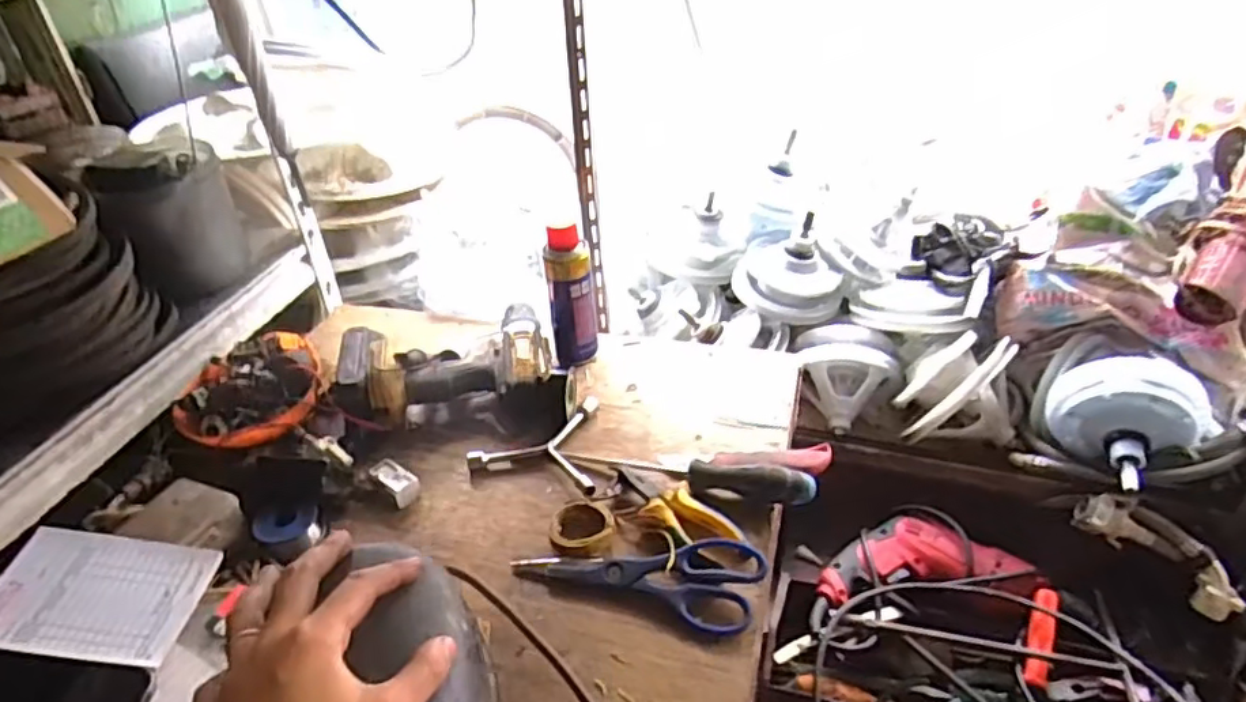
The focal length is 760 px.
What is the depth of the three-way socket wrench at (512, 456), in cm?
76.2
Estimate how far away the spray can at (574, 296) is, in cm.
85.5
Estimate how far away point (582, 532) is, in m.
0.668
